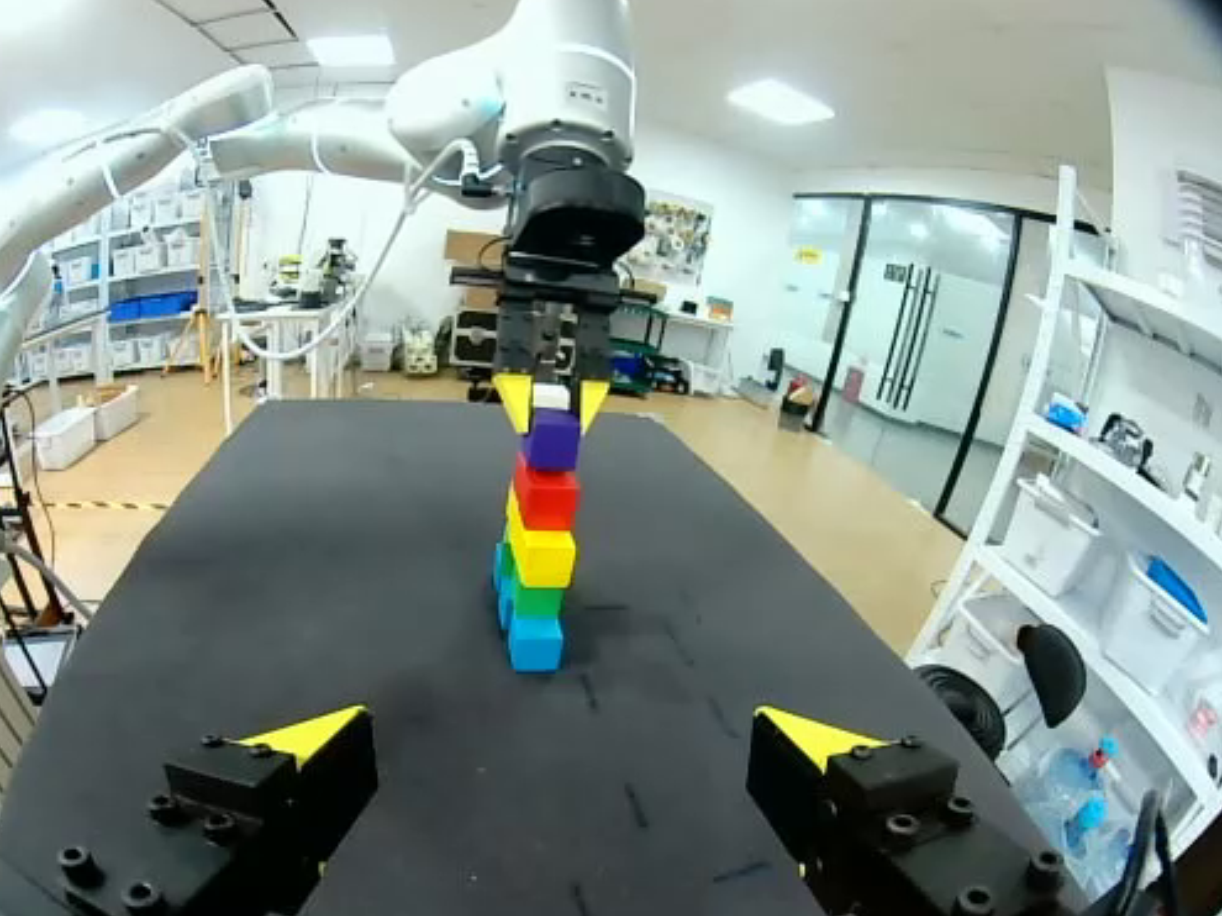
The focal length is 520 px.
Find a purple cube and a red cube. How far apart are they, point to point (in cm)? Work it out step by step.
Purple cube: at (551, 440), depth ≈ 31.0 cm
Red cube: at (546, 495), depth ≈ 31.0 cm
Gap across the image ≈ 3.3 cm
Depth gap = 31.0 - 31.0 = 0.0 cm
Total distance = √(gap across the image² + depth gap²) = √(3.3² + 0.0²) = 3.3 cm
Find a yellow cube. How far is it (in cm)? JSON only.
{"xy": [546, 551], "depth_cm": 31.1}
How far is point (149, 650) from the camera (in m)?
0.264
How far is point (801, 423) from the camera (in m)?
4.160
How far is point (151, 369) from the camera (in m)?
3.215
